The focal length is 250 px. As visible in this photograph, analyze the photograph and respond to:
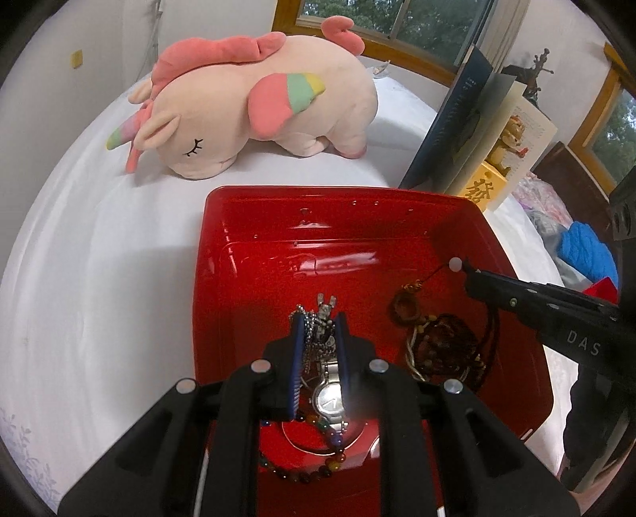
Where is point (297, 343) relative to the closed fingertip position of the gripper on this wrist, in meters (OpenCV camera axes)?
(-0.009, -0.001, -0.034)

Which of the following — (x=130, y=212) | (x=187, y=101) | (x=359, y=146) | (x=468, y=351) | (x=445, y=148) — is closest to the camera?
(x=187, y=101)

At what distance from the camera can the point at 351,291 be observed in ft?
0.689

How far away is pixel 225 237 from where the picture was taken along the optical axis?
0.197 metres

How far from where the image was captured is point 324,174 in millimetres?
290

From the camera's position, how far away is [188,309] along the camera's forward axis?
0.558ft

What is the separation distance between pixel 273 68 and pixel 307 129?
8.4 cm

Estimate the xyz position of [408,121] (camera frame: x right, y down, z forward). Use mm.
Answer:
(213, -336, 486)

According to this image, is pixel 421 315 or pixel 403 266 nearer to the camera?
pixel 421 315

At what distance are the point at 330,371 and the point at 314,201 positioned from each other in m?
0.125

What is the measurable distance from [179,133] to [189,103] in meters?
0.028

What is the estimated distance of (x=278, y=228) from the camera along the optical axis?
205 mm

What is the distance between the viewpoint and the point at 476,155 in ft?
0.693

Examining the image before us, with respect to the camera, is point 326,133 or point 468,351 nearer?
point 468,351

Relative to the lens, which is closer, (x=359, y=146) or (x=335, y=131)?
(x=335, y=131)

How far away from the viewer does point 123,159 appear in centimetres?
24.6

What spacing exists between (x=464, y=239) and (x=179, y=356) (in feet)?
0.934

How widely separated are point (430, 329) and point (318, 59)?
0.944ft

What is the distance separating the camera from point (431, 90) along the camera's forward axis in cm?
145.0

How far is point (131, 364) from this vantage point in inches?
5.29

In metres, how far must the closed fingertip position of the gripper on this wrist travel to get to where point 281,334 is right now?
0.059

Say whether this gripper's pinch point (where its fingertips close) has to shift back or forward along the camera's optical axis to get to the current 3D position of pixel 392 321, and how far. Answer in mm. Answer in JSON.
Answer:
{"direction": "forward", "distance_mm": 71}

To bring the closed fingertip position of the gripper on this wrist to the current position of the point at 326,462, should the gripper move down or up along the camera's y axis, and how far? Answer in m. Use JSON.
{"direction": "down", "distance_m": 0.105}

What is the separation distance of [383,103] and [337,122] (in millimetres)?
396

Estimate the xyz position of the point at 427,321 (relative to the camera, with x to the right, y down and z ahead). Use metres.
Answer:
(0.096, 0.052, 0.197)

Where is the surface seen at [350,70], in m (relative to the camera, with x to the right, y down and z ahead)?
(0.035, -0.214, 0.210)

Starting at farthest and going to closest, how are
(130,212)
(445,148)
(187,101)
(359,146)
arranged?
(359,146), (445,148), (130,212), (187,101)
